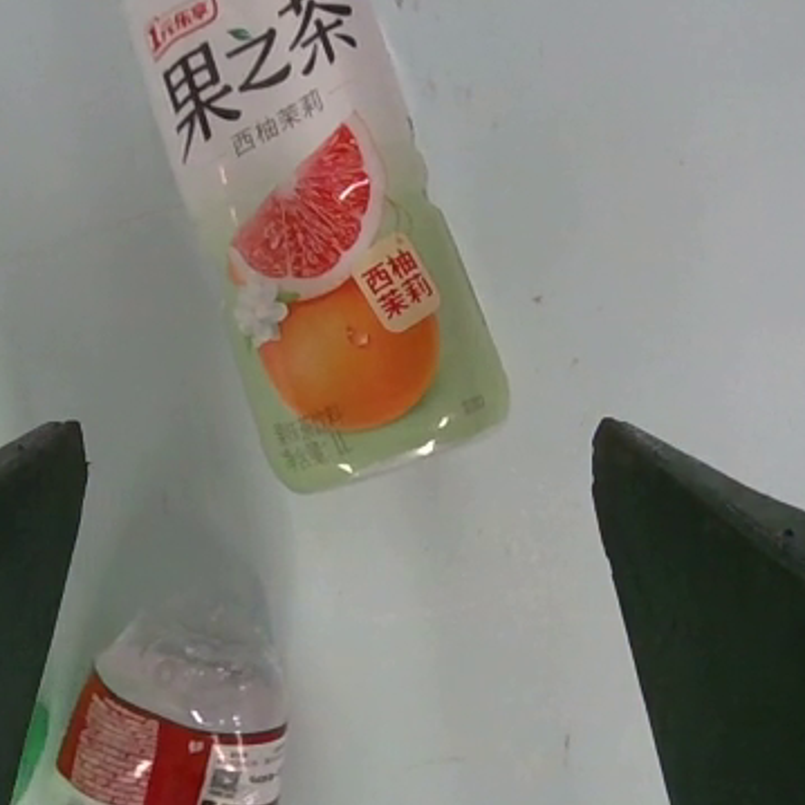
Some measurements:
Operator: Counting sideways only, which of the wide bottle seen at (312, 178) or the slim bottle seen at (164, 738) sits farther from the right side of the frame?
Robot: the slim bottle
Operator: In this photo, which way should my eyes move to go from the wide bottle seen at (312, 178) to the slim bottle seen at (164, 738), right or left?
Robot: left
